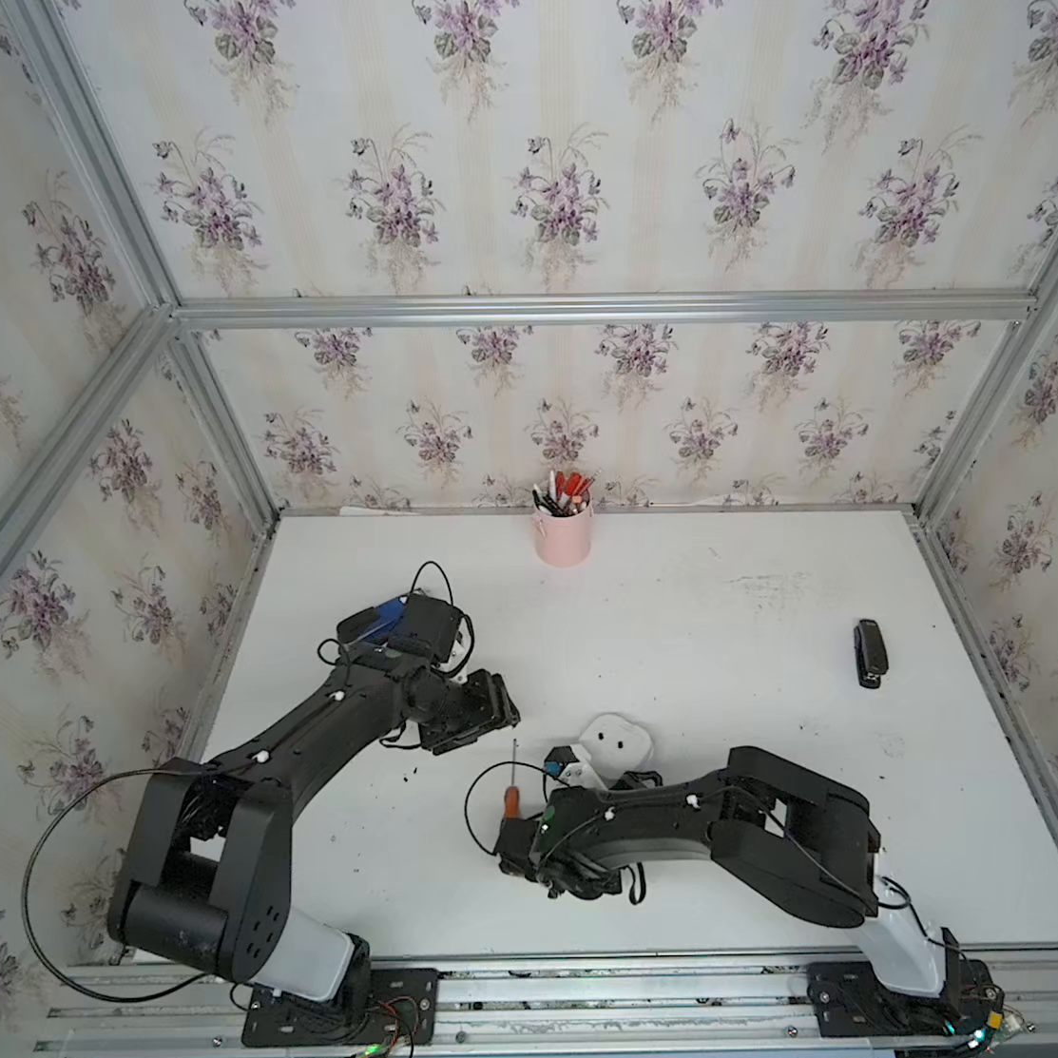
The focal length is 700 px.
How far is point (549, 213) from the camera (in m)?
0.90
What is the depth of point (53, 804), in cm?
76.5
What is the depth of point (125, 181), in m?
0.83
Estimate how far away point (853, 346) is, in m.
1.05
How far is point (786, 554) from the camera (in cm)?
119.2
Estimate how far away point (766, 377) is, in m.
1.09
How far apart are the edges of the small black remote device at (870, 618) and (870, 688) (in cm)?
11.0
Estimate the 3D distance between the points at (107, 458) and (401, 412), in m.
0.41
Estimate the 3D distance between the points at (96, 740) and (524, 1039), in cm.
60.2
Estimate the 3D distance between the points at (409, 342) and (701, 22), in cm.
53.8
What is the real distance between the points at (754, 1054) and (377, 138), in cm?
110.9
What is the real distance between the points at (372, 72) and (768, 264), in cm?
54.0
